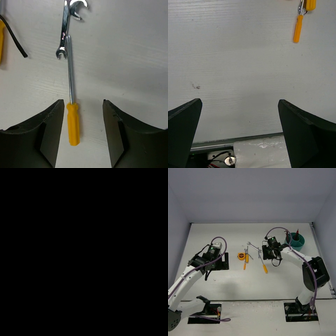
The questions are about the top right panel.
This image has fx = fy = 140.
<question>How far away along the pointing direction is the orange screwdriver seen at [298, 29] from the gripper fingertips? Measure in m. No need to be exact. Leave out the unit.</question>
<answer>0.18</answer>
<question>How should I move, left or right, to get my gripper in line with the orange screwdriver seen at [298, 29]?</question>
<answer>right</answer>
